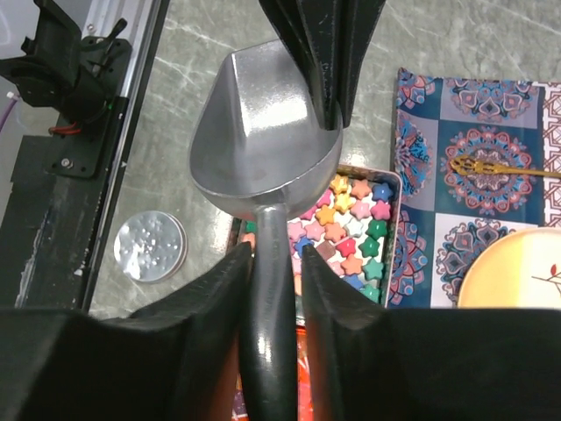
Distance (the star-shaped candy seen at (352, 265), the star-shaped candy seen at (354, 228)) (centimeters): 4.1
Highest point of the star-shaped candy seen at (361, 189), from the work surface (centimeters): 1.5
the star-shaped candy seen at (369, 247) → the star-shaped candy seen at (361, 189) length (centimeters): 6.7
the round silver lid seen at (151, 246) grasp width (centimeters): 8.7
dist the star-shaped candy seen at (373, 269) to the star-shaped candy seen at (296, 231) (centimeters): 9.5
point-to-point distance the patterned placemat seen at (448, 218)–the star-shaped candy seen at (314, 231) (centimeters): 15.7
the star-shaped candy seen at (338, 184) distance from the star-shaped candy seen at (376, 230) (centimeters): 6.7
